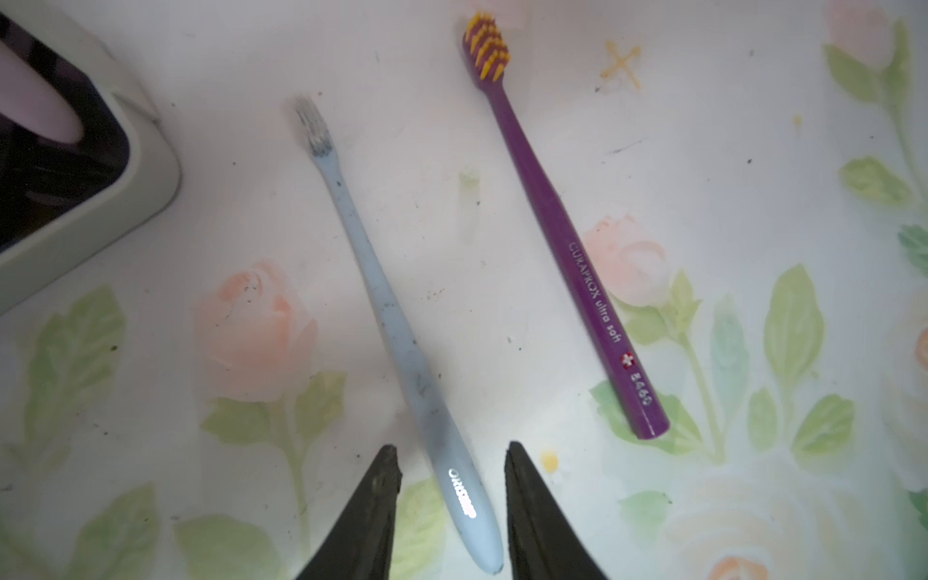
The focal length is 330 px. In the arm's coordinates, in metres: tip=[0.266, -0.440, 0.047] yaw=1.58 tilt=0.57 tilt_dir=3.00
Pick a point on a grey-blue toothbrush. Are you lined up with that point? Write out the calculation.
Grey-blue toothbrush: at (452, 464)
Going straight down, the gripper lands at: (445, 422)
Gap right in the image ≈ 0.003 m
Gap up in the image ≈ -0.015 m
Image right, in the arm's axes = (cos(yaw), sin(yaw)) = (cos(1.58), sin(1.58)) = (-0.009, 1.000)
Image up, in the arm's axes = (-sin(yaw), cos(yaw)) = (-1.000, -0.009)
Move = gap right × image right + gap up × image up = 0.003 × (-0.009, 1.000) + (-0.015) × (-1.000, -0.009) = (0.015, 0.003) m
New position = tip + move = (0.266, -0.440) + (0.015, 0.003) = (0.281, -0.437) m
Distance to move = √(0.015² + 0.003²) = 0.015 m
Lined up (within 0.02 m)? 0.015 < 0.02, so yes
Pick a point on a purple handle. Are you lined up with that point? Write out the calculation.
Purple handle: at (649, 421)
Going straight down, the gripper lands at: (445, 422)
Gap right in the image ≈ 0.083 m
Gap up in the image ≈ 0.000 m
Image right, in the arm's axes = (cos(yaw), sin(yaw)) = (cos(1.58), sin(1.58)) = (-0.009, 1.000)
Image up, in the arm's axes = (-sin(yaw), cos(yaw)) = (-1.000, -0.009)
Move = gap right × image right + gap up × image up = 0.083 × (-0.009, 1.000) + 0.000 × (-1.000, -0.009) = (-0.001, 0.083) m
New position = tip + move = (0.266, -0.440) + (-0.001, 0.083) = (0.265, -0.357) m
Distance to move = √((-0.001)² + 0.083²) = 0.083 m
Lined up (within 0.02 m)? 0.083 ≥ 0.02, so no
